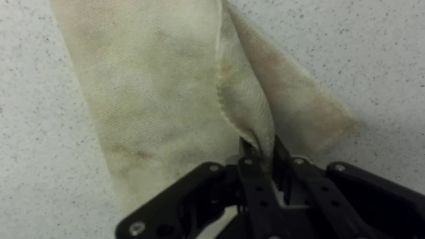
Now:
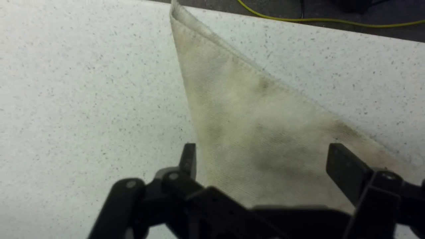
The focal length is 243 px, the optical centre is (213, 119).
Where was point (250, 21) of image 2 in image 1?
out of view
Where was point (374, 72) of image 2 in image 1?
out of view
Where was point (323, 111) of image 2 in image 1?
[245, 9]
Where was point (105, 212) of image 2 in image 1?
on the gripper
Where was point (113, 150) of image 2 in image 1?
out of view
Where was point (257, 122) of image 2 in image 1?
[155, 25]
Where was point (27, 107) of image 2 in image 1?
out of view
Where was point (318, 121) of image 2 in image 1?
[238, 25]
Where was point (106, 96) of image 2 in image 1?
out of view
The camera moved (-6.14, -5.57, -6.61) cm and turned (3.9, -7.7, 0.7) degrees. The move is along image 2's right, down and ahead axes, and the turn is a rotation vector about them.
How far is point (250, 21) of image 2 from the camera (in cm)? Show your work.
Match in image 1: out of view, so can't triangulate
Estimated depth ≈ 22.0 cm
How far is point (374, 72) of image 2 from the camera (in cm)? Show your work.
Match in image 1: out of view, so can't triangulate
Estimated depth ≈ 21.9 cm
